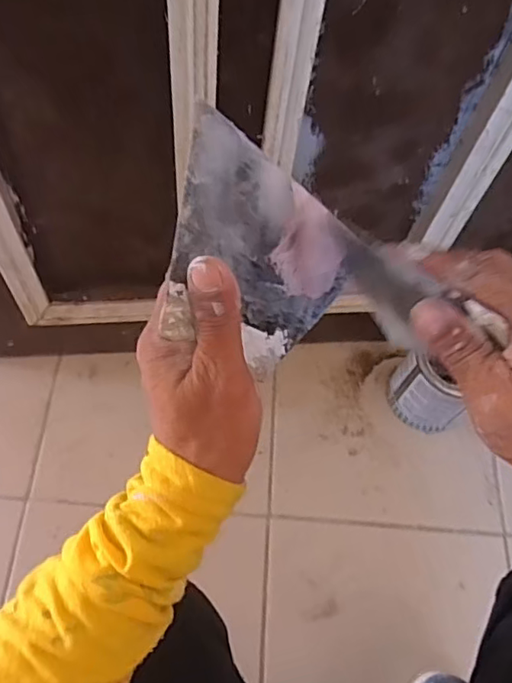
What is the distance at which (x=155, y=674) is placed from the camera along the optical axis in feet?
1.21

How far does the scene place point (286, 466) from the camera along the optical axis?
0.77 meters

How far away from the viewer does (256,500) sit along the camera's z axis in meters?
0.75

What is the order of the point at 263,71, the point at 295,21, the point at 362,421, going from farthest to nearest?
the point at 362,421 → the point at 263,71 → the point at 295,21

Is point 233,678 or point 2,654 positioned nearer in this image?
point 2,654

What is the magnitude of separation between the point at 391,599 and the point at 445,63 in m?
0.59

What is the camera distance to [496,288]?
0.25 metres

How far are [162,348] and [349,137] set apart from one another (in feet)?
1.15

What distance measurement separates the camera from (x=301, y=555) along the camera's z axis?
0.72m

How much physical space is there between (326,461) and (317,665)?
244 millimetres

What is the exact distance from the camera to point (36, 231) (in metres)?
0.61

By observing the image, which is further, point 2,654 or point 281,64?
point 281,64

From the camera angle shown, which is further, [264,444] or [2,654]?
[264,444]

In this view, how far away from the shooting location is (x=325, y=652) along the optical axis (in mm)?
674

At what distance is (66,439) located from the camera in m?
0.77

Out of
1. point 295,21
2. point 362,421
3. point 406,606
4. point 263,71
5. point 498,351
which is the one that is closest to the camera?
point 498,351

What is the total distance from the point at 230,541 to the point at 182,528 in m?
0.47

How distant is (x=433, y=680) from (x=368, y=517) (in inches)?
7.58

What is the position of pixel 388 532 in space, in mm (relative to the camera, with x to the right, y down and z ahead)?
(171, 248, 745)

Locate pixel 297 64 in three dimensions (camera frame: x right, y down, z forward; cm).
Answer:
(3.1, -20.2, 42.4)

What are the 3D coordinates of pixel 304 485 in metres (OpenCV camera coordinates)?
(0.064, 0.192, 0.763)

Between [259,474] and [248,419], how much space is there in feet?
1.65

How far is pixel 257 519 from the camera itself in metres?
0.74
